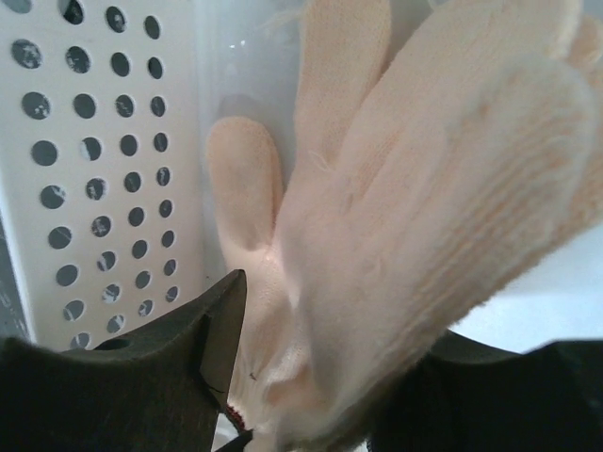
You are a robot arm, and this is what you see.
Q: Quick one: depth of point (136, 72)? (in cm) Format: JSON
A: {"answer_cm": 14.3}
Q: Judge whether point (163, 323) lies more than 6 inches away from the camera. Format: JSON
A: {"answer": false}
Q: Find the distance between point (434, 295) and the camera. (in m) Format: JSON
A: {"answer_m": 0.076}
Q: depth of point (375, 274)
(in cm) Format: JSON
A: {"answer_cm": 9.2}
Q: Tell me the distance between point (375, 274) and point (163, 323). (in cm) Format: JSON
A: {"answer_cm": 5.3}
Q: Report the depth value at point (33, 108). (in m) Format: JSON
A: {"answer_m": 0.115}
